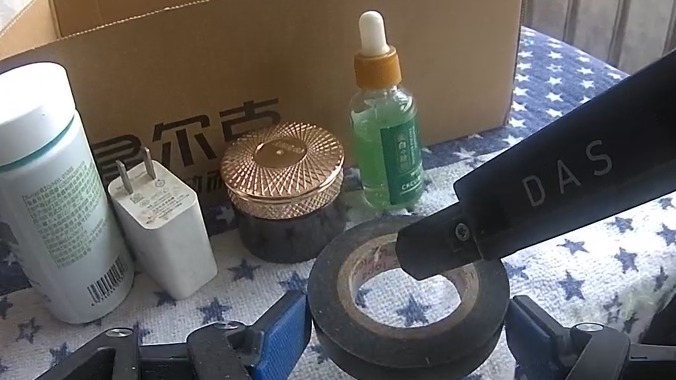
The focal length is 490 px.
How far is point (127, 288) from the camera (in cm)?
19.0
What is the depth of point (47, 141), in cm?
13.4
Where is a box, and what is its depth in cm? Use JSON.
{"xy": [181, 53], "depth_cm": 19.2}
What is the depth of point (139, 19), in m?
0.175
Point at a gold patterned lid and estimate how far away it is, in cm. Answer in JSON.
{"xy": [283, 170], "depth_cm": 20.5}
